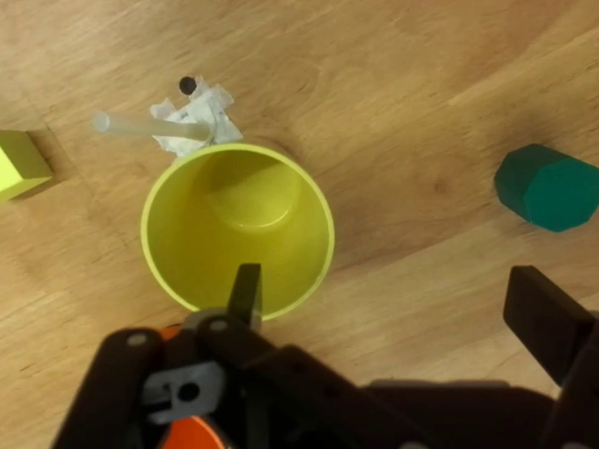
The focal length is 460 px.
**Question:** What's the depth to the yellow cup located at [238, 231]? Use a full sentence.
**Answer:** In this image, the depth of the yellow cup located at [238, 231] is roughly 10.5 in.

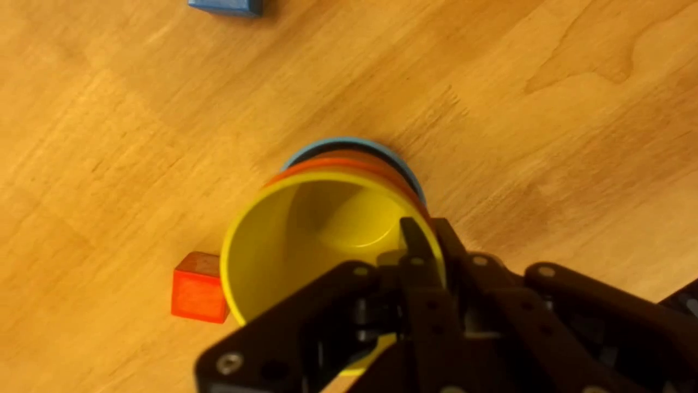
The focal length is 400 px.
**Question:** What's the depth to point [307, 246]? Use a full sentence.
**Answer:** In this image, the depth of point [307, 246] is roughly 8.9 in.

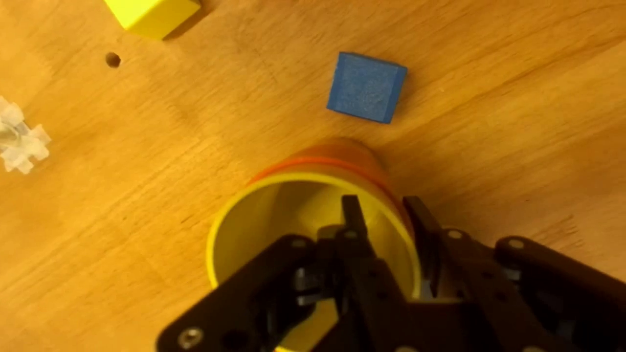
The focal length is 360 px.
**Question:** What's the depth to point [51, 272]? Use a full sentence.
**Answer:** In this image, the depth of point [51, 272] is roughly 11.3 in.

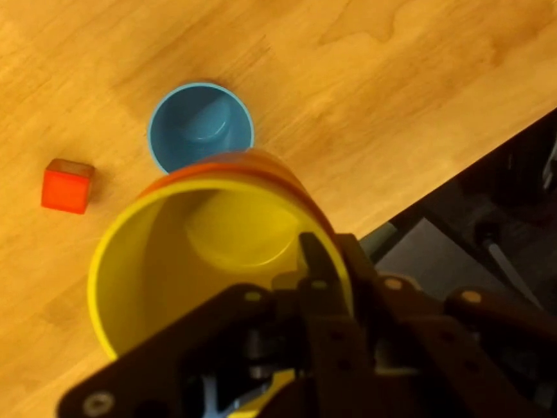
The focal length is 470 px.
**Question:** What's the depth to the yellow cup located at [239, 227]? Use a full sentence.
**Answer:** In this image, the depth of the yellow cup located at [239, 227] is roughly 9.0 in.

